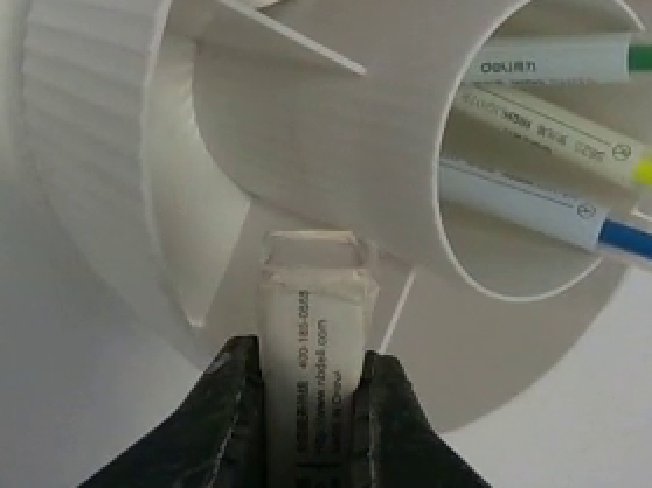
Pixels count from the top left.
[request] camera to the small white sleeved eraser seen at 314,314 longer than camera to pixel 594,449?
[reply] no
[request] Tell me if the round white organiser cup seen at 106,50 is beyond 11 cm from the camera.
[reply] yes
